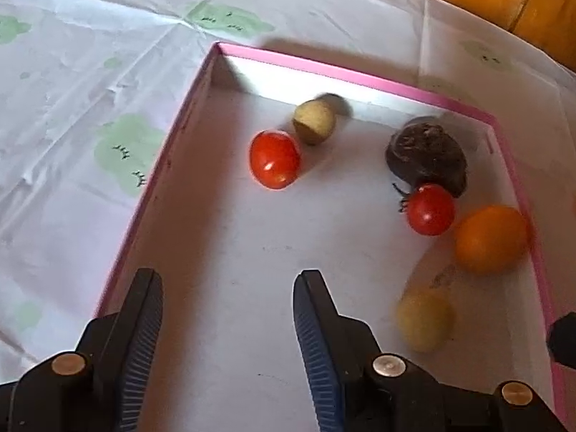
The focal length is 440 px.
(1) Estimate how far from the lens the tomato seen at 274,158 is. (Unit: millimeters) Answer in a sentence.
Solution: The distance from the camera to the tomato seen at 274,158 is 204 millimeters.
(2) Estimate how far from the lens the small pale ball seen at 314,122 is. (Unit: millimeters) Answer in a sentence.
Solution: The distance from the camera to the small pale ball seen at 314,122 is 231 millimeters.
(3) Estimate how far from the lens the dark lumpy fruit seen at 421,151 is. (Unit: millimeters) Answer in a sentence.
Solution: The distance from the camera to the dark lumpy fruit seen at 421,151 is 217 millimeters.
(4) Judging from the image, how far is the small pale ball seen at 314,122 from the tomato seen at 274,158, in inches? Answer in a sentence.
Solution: The direct distance between the small pale ball seen at 314,122 and the tomato seen at 274,158 works out to 1.6 inches.
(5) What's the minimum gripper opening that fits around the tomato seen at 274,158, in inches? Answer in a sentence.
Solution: The estimated width of the tomato seen at 274,158 is 1.0 inches.
